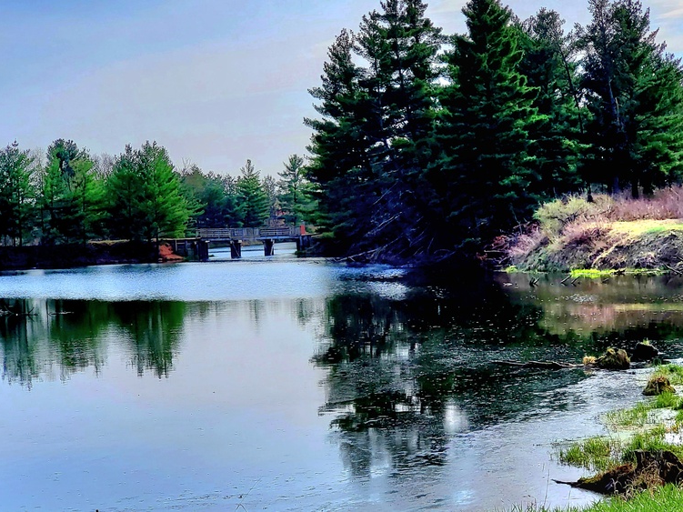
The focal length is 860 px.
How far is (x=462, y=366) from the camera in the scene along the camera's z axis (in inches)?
726

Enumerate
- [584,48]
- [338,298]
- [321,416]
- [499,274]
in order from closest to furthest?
[321,416], [338,298], [499,274], [584,48]

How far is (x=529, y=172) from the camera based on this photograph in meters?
50.0

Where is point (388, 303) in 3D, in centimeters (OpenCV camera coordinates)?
(182, 182, 3293)

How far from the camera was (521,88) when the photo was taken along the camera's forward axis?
50.6 metres

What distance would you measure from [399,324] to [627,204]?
23.1 meters

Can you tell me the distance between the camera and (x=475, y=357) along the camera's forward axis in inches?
766

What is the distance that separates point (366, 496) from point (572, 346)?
1101cm

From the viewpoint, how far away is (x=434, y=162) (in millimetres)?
53814

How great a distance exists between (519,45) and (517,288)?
26.5 m

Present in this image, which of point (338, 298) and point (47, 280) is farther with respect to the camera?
point (47, 280)

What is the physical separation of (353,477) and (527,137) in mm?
42603

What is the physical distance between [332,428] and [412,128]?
5003 centimetres

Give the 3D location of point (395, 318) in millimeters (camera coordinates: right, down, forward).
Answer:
(1748, 2043, 27919)

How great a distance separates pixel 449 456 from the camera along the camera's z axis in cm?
1184

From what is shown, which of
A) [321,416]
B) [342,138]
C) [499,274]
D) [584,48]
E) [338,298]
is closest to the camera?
[321,416]

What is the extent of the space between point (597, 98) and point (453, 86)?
31.7 ft

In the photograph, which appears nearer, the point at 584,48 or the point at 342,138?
the point at 584,48

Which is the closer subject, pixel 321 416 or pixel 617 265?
pixel 321 416

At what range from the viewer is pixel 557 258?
141 feet

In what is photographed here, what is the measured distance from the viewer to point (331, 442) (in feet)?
43.0

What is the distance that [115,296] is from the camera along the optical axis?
42842 millimetres

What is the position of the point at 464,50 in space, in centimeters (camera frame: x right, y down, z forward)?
(758, -1269, 5287)
